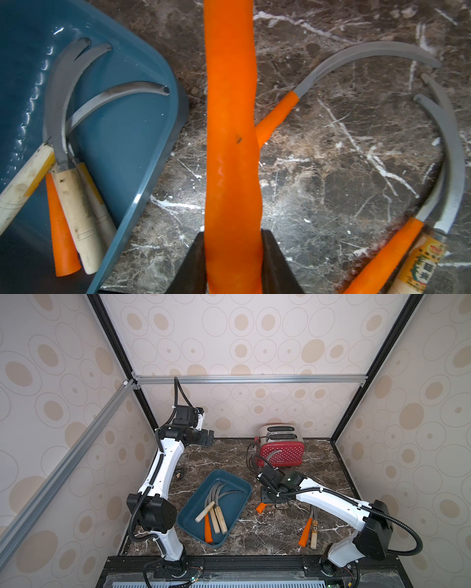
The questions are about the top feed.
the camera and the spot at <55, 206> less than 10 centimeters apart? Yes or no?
No.
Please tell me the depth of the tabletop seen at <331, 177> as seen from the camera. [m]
That's 0.218 meters.
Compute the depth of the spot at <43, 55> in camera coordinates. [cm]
About 22.3 centimeters from the camera.
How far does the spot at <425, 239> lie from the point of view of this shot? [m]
It's 0.204 meters away.
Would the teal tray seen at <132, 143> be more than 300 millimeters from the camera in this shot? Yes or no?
No.
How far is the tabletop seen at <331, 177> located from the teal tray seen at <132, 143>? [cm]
Somewhere around 27.7 centimeters.
